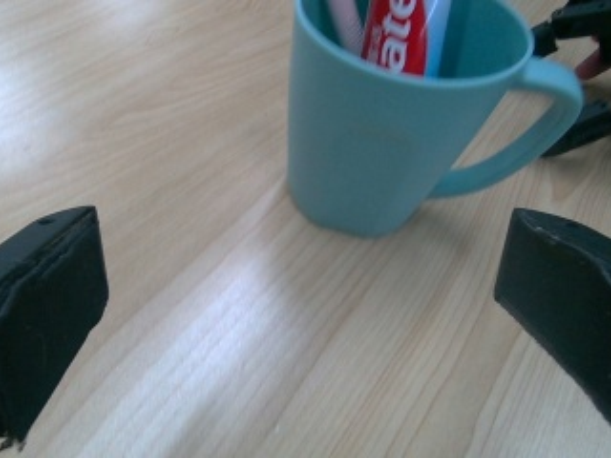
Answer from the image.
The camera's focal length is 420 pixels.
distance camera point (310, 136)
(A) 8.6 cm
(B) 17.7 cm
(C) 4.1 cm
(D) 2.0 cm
(B) 17.7 cm

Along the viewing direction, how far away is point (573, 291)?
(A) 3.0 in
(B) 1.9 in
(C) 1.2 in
(A) 3.0 in

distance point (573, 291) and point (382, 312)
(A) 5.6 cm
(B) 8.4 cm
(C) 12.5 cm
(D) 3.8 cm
(C) 12.5 cm

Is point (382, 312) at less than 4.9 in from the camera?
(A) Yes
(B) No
(B) No

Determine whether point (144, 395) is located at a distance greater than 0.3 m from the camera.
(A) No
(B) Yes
(A) No

